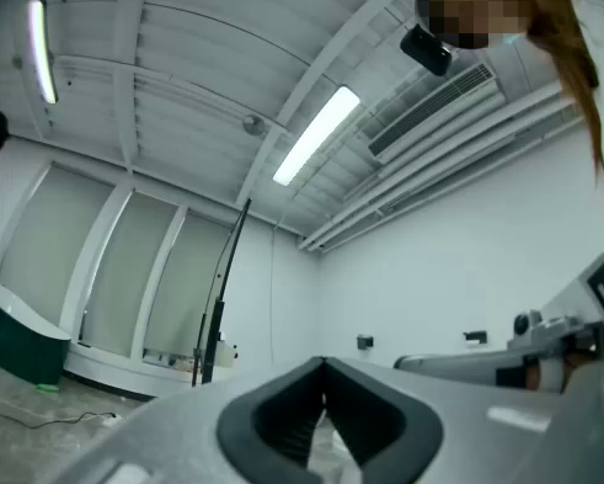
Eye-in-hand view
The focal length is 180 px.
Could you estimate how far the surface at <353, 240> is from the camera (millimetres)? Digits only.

2508

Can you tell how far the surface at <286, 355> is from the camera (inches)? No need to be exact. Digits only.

84

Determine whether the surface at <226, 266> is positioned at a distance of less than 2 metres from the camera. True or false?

True.

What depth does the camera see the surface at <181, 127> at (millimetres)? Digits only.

1646

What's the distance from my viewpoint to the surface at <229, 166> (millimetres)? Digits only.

2099

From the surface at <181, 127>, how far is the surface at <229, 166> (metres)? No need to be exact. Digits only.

0.68

